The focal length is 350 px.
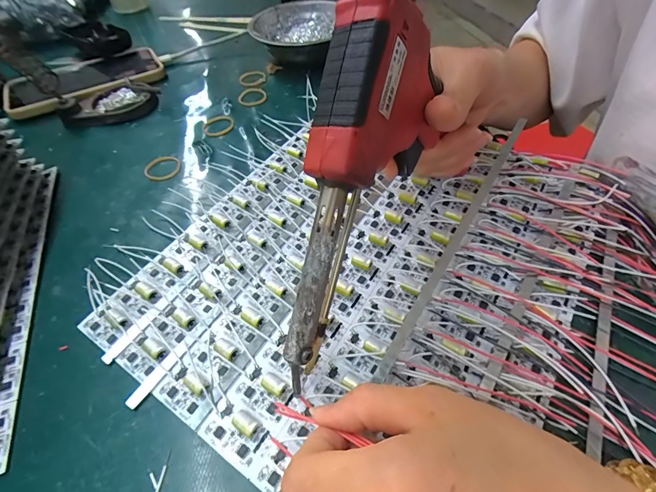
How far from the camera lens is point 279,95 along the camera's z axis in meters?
0.37

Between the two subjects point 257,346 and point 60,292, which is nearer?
point 257,346

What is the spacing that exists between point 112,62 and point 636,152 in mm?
560

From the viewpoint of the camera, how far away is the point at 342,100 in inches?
5.75

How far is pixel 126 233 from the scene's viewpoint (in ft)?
0.86

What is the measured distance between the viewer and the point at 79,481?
6.50 inches

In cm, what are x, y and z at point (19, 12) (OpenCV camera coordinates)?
(-44.1, -33.4, 49.3)

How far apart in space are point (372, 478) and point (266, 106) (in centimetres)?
34.1

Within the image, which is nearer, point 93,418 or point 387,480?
point 387,480

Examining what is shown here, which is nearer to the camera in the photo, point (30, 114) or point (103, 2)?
point (30, 114)

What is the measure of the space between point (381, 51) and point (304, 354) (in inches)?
5.42

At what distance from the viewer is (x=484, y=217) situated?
0.24m

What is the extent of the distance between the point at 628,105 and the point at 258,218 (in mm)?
264

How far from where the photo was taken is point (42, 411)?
0.610ft

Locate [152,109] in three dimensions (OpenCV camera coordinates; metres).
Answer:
(-0.188, -0.147, 0.370)

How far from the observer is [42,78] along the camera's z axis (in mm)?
337

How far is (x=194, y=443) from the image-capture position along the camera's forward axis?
17.2cm

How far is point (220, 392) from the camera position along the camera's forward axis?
184 millimetres

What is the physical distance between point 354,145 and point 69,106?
367 millimetres

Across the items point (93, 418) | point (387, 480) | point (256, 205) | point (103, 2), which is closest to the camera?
point (387, 480)

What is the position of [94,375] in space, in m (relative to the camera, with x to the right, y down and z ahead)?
(-0.132, 0.074, 0.195)

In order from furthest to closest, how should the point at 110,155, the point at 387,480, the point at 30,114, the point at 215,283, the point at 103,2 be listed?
the point at 103,2 → the point at 30,114 → the point at 110,155 → the point at 215,283 → the point at 387,480

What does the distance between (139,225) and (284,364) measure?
6.39 inches
